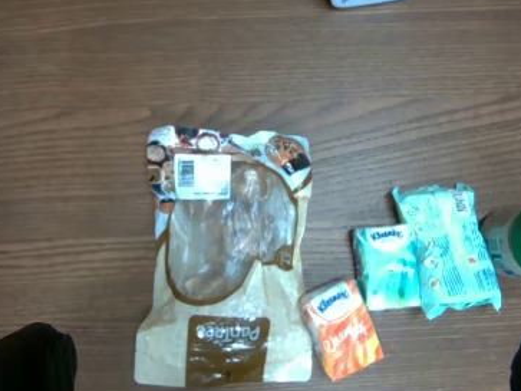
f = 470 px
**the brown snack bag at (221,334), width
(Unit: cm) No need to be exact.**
Maybe 13 cm.

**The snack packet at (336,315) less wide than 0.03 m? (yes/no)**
no

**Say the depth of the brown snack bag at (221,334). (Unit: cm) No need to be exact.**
It's roughly 40 cm from the lens.

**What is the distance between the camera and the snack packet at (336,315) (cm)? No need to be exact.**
It's about 40 cm away.

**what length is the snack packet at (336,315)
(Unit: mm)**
It's about 77 mm long.

